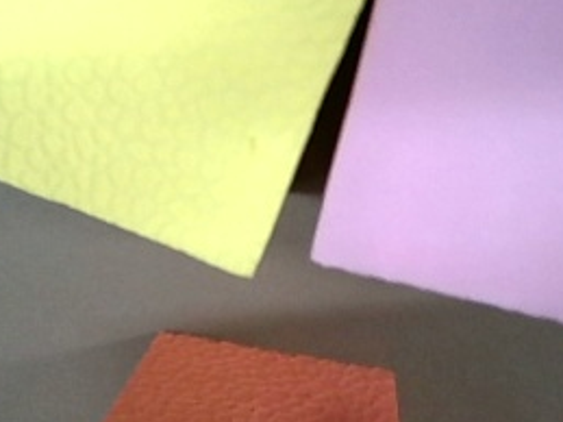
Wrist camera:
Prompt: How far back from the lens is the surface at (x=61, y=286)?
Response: 212 mm

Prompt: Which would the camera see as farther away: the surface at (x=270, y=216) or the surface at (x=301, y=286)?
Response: the surface at (x=301, y=286)

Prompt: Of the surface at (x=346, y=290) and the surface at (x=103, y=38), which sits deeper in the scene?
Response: the surface at (x=346, y=290)

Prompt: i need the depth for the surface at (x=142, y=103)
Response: 136 mm

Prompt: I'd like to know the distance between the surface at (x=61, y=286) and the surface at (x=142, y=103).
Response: 91 mm

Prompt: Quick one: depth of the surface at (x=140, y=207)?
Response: 140 mm

